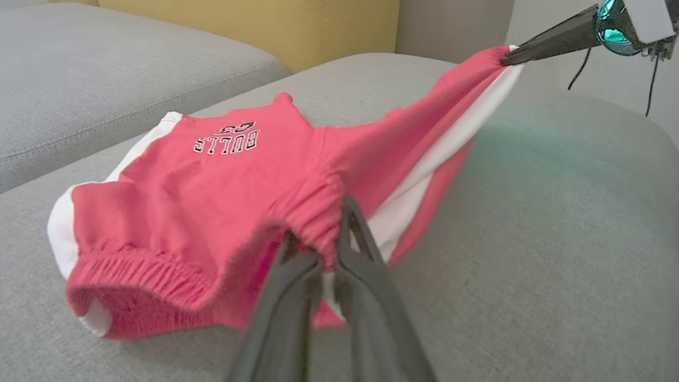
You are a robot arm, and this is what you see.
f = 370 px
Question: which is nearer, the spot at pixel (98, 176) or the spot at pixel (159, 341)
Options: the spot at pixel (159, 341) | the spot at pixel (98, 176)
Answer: the spot at pixel (159, 341)

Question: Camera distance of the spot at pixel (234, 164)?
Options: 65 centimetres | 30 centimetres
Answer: 30 centimetres

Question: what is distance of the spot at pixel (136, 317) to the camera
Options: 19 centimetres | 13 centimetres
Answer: 19 centimetres

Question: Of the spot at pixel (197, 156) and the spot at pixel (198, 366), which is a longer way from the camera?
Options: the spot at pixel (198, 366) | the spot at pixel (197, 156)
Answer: the spot at pixel (197, 156)

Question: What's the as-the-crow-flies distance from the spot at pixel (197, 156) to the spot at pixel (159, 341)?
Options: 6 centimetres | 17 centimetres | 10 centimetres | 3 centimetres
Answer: 17 centimetres

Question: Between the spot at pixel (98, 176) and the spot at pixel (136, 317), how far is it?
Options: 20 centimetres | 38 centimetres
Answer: 20 centimetres

